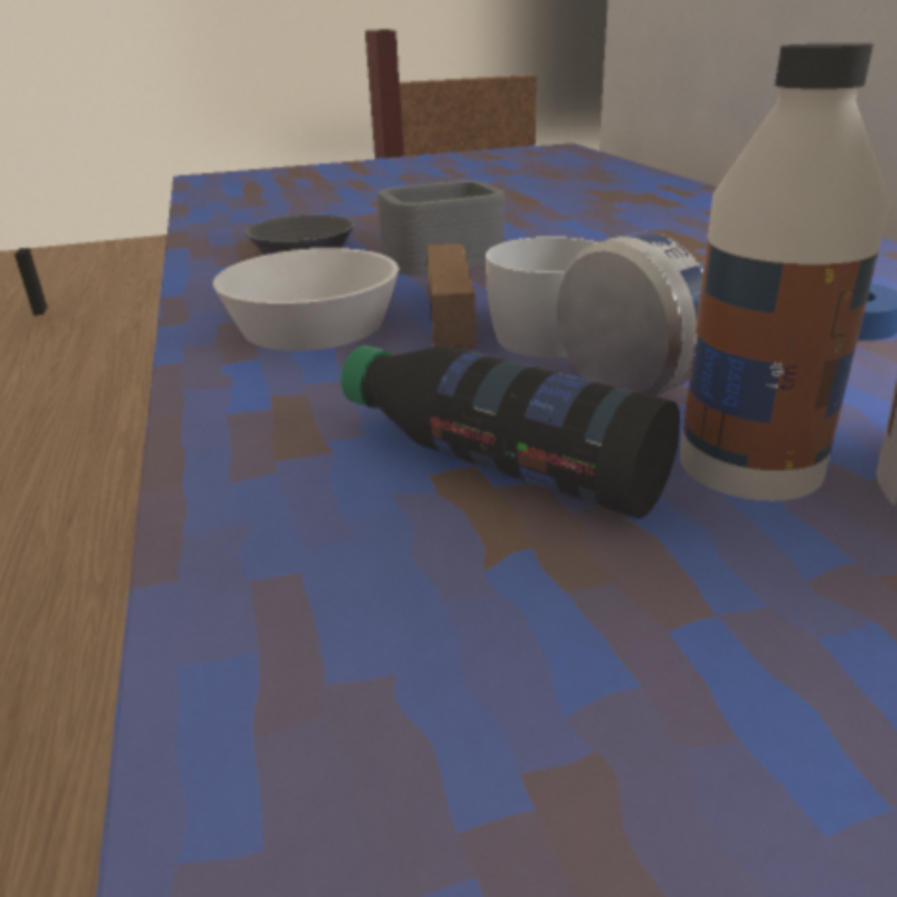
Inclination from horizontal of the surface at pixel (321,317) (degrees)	70°
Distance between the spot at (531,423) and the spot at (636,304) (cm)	10.3 centimetres
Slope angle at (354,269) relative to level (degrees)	70°
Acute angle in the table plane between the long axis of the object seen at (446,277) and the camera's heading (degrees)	2°
